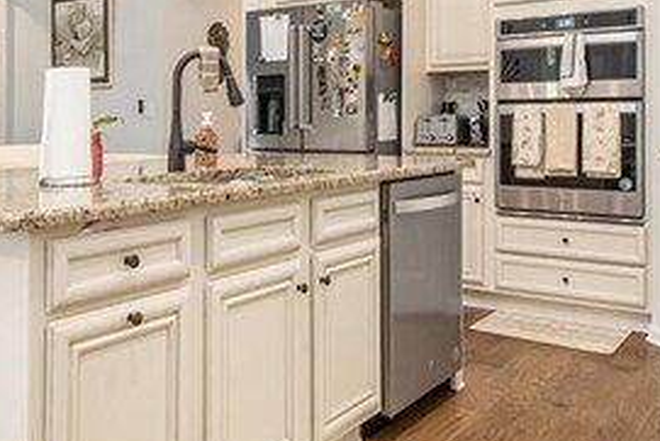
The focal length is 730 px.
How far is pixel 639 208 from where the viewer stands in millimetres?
3737

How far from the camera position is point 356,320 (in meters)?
2.38

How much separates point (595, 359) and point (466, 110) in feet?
6.11

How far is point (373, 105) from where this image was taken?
4.27 metres

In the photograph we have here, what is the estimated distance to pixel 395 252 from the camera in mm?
2541

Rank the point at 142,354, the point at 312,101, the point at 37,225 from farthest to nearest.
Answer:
the point at 312,101 > the point at 142,354 > the point at 37,225

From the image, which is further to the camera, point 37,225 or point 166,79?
point 166,79

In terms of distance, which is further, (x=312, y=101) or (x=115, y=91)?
(x=115, y=91)

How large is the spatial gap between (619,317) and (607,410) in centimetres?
118

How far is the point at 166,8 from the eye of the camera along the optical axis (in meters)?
5.85

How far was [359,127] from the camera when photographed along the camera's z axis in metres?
4.30

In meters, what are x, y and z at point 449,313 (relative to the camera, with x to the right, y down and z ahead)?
(0.44, 0.34, 2.91)

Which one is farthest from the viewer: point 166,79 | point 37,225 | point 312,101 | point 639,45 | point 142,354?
point 166,79

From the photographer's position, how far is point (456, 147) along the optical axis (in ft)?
14.6

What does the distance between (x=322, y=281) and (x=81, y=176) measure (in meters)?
0.78

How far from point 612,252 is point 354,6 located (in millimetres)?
1943

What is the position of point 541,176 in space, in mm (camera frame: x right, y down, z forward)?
(1101, -249, 3976)

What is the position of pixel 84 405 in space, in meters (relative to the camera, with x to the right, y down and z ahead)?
(-0.49, 0.36, 1.45)

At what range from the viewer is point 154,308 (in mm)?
1598

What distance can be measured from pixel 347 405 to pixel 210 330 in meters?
0.75

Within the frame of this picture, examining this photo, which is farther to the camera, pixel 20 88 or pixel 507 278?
pixel 20 88

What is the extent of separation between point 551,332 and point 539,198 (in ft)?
2.26

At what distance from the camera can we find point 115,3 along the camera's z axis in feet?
20.2
